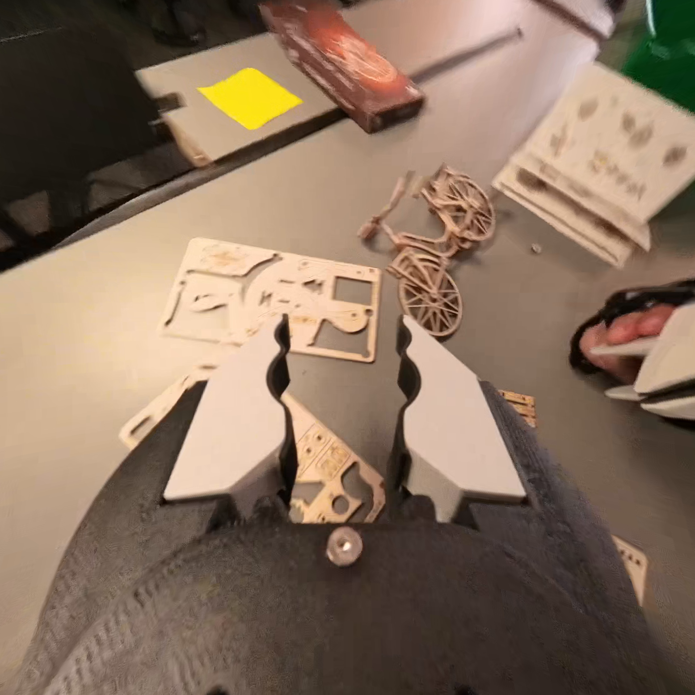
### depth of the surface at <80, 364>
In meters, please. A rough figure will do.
About 0.20 meters from the camera.

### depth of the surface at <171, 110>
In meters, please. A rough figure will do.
About 0.31 meters from the camera.

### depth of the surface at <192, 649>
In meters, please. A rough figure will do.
About 0.04 meters from the camera.

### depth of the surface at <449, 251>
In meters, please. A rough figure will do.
About 0.27 meters from the camera.

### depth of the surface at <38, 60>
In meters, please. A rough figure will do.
About 0.24 meters from the camera.

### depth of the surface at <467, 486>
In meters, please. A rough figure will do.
About 0.06 meters from the camera.

